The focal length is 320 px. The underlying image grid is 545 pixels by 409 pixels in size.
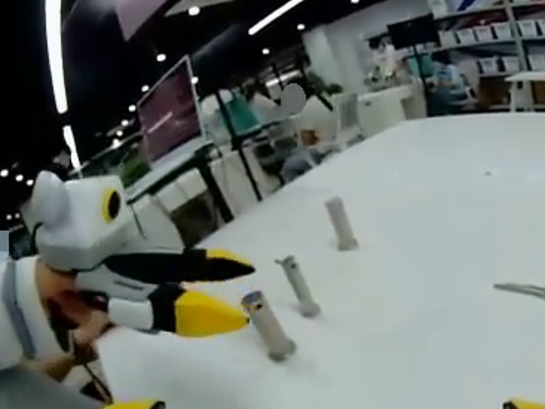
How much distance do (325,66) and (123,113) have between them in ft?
12.398

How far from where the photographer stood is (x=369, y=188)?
0.552 meters

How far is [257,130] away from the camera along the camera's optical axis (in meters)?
1.957

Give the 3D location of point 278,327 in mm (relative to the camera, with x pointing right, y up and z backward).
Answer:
(3, -100, -244)

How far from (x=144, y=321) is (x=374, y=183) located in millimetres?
481

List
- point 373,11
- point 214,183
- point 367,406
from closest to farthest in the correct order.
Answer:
point 367,406
point 214,183
point 373,11

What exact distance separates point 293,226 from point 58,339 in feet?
1.286

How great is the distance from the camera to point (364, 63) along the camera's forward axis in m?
5.302

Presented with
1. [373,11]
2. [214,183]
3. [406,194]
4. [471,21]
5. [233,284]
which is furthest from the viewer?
[373,11]

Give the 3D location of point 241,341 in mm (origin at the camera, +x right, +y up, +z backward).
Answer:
(-34, -134, -293)

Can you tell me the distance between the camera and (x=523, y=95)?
333.5cm

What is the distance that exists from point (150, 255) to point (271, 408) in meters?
0.161

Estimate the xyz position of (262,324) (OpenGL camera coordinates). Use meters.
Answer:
(-0.010, -0.094, -0.236)

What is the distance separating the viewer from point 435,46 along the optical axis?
4374 mm

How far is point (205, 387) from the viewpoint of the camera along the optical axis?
249 mm

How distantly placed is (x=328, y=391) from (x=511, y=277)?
0.614ft

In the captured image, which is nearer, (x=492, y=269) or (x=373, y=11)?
(x=492, y=269)

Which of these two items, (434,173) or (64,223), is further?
(434,173)

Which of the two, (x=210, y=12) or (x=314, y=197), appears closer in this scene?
(x=314, y=197)

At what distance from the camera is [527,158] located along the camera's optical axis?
42.1cm

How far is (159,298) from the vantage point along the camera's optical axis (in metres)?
0.194

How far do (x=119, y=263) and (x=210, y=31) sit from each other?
16.949 ft

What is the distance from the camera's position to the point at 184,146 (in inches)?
31.89
